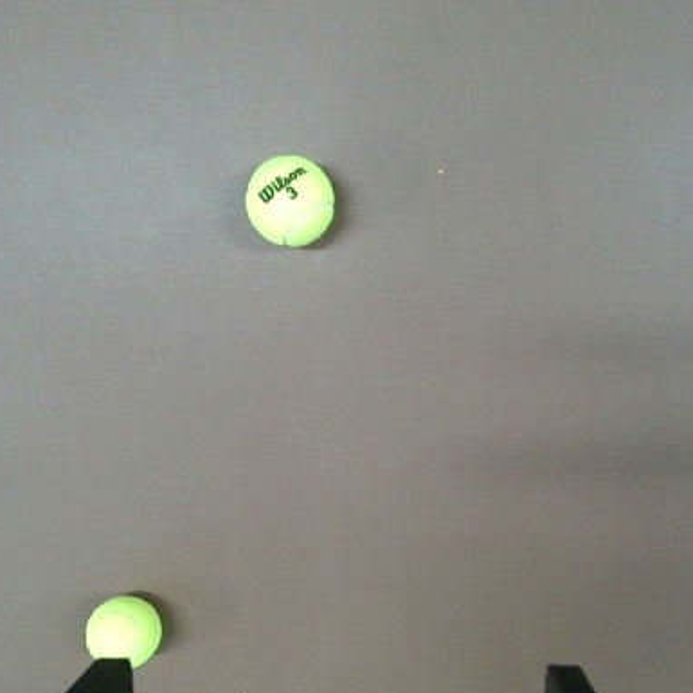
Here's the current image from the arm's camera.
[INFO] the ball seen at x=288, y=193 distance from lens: 52.3 centimeters
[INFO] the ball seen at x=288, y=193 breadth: 6.8 centimeters
